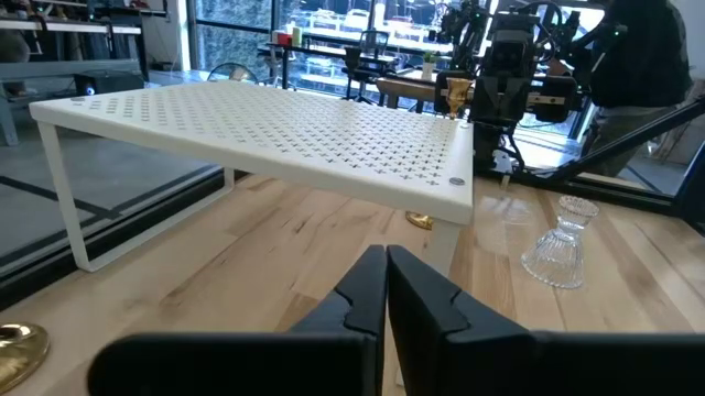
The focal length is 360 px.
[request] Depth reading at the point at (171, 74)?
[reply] 473.8 cm
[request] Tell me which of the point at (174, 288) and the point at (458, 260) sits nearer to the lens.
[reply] The point at (174, 288)
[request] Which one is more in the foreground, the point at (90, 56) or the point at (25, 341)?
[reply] The point at (25, 341)
